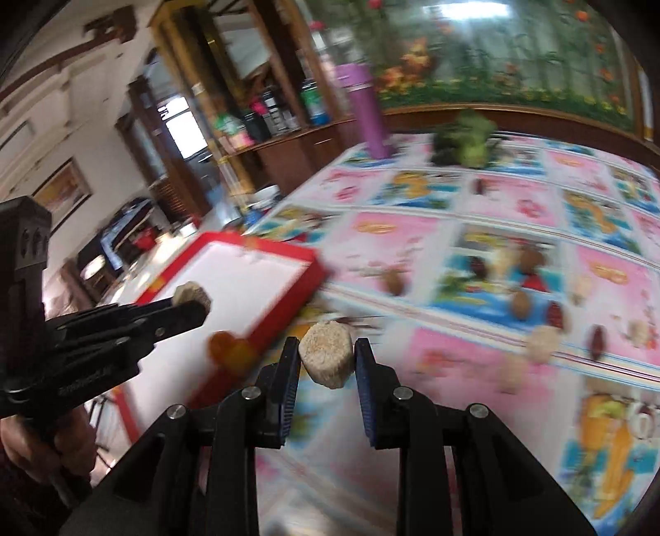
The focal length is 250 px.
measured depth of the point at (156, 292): 0.340 meters.
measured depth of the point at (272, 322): 0.210 meters.
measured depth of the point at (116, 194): 3.299 meters.
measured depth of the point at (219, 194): 3.784 meters.
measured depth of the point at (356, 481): 0.117 meters.
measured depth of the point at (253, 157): 1.933 meters.
